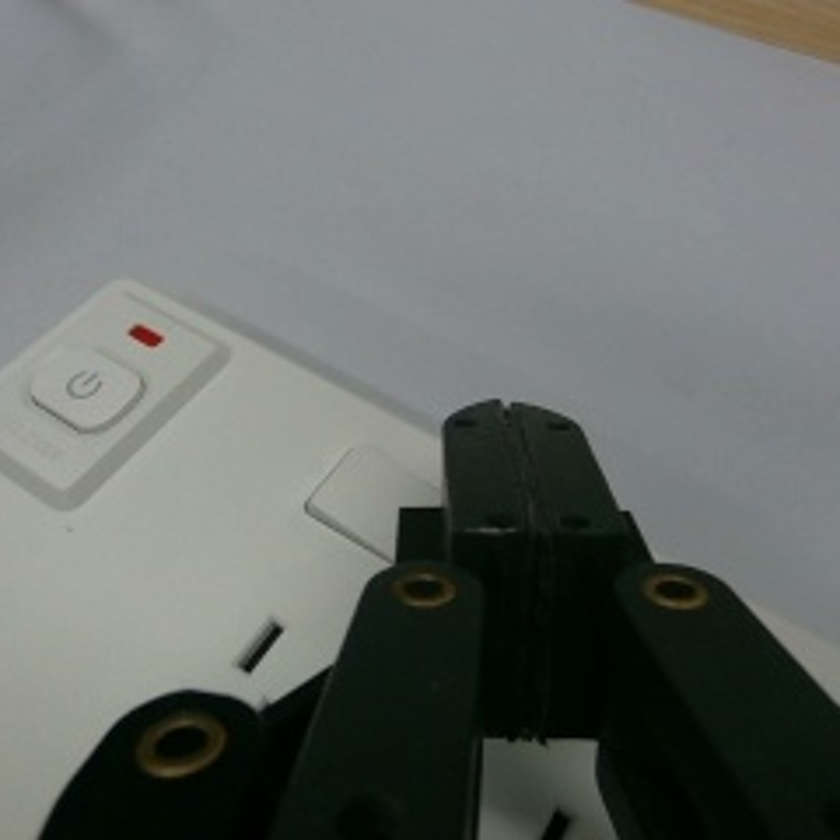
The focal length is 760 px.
<question>Can I get the width of the power button located at <82, 386>?
(A) 1.3 cm (B) 2.5 cm</question>
<answer>A</answer>
<question>Camera distance of the power strip located at <134, 516>?
(A) 11.3 cm (B) 3.4 cm (C) 20.7 cm (D) 6.2 cm</question>
<answer>A</answer>
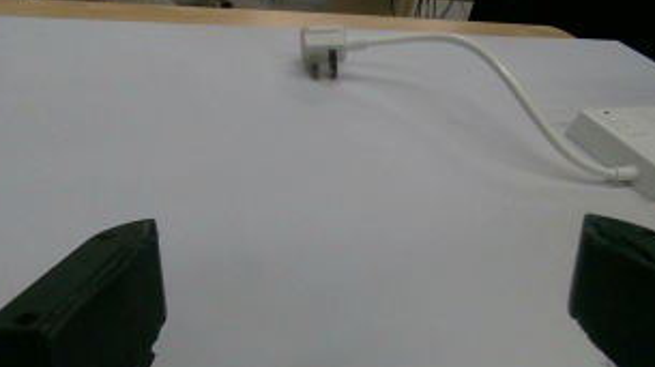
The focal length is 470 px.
<question>Can I get the width of the plug located at <323, 37>?
(A) 2.1 cm (B) 5.6 cm (C) 9.1 cm (D) 3.4 cm</question>
<answer>D</answer>
<question>Camera distance of the plug located at <323, 37>?
(A) 23.6 cm (B) 35.8 cm (C) 15.5 cm (D) 10.2 cm</question>
<answer>B</answer>
